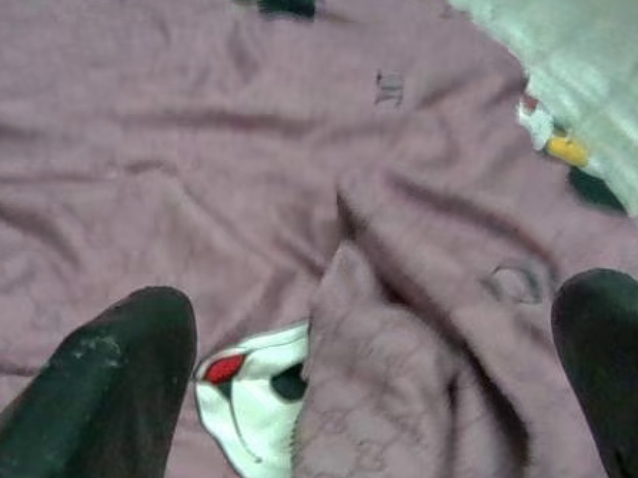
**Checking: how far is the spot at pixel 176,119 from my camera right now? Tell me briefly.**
About 0.382 metres.

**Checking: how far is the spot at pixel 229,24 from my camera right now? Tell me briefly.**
About 0.522 metres.

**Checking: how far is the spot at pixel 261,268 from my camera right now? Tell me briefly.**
About 0.275 metres.

